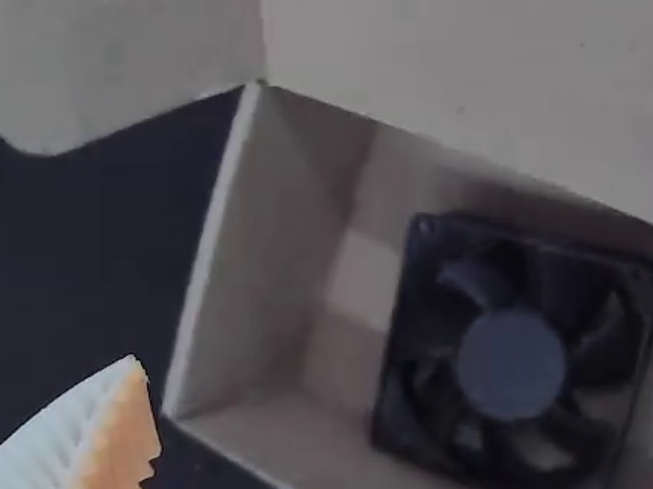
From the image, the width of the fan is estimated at 3.6 inches.
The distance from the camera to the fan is 11.2 inches.
